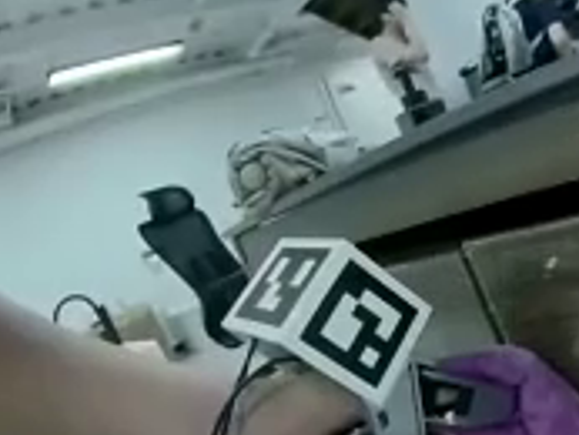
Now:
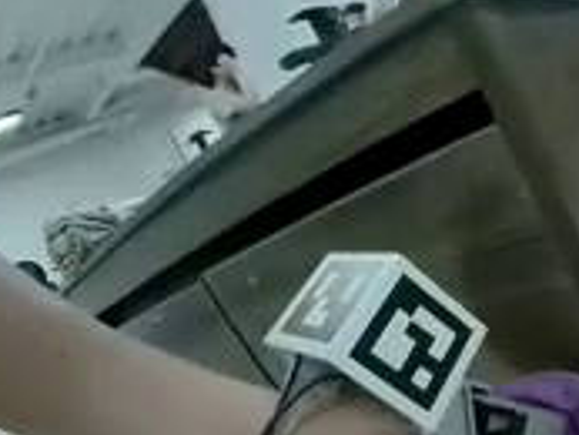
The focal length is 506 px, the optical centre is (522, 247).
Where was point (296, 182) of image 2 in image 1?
out of view
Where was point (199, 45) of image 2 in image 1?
out of view
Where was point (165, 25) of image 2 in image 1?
out of view
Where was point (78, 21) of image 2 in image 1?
out of view
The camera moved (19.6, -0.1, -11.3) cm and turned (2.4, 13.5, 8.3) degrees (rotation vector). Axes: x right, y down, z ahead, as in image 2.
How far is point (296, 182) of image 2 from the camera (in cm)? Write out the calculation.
Match in image 1: out of view, so can't triangulate
Depth ≈ 36.9 cm
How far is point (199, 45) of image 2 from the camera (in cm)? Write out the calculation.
Match in image 1: out of view, so can't triangulate
Depth ≈ 397.1 cm
